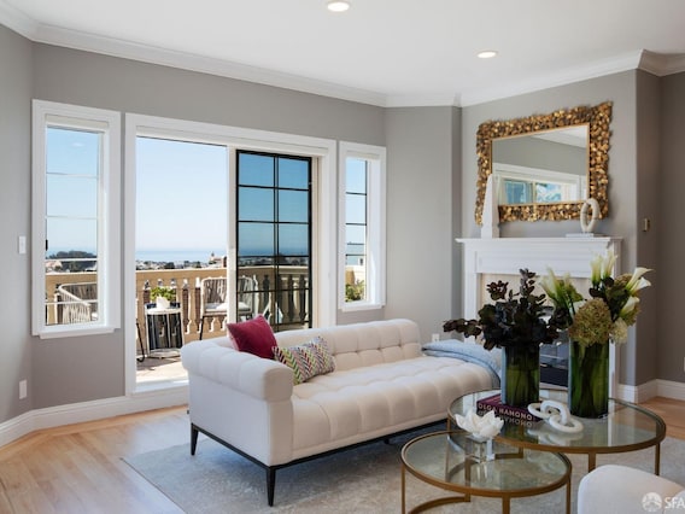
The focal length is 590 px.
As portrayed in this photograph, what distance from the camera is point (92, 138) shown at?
170 inches

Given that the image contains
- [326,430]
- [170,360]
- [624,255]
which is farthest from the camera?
[170,360]

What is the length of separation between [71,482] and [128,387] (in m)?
1.30

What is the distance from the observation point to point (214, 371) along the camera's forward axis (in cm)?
323

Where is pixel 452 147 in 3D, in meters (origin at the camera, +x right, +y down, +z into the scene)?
(1.08, -1.07, 5.76)

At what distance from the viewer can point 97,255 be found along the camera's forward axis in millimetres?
4333

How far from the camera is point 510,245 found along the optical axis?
525 cm

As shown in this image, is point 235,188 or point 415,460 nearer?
point 415,460

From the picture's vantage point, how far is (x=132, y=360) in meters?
4.44

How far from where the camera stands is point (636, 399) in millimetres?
4668

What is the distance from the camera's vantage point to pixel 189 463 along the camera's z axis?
336cm

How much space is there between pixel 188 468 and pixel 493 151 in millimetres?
3903

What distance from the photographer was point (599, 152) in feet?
15.8

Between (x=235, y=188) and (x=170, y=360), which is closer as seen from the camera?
(x=235, y=188)

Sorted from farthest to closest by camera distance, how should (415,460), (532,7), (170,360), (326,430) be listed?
1. (170,360)
2. (532,7)
3. (326,430)
4. (415,460)

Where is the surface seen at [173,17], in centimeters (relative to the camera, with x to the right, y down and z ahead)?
(-111, -156, 383)

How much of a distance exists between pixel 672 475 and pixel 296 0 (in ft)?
11.3

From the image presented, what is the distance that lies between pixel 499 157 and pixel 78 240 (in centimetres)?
372

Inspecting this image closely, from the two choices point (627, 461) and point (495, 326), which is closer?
point (495, 326)

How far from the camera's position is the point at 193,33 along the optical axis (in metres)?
4.12

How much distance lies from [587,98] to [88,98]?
393 cm

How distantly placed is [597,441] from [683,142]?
3.25 metres

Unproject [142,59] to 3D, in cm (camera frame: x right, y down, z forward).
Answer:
(-151, -149, 443)
